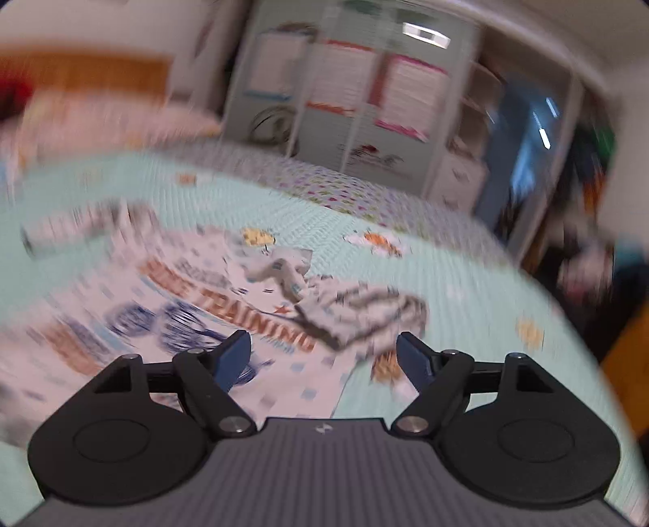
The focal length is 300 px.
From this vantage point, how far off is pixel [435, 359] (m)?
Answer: about 0.09 m
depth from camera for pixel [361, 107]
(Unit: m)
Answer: about 2.16 m
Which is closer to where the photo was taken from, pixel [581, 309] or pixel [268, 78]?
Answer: pixel [581, 309]
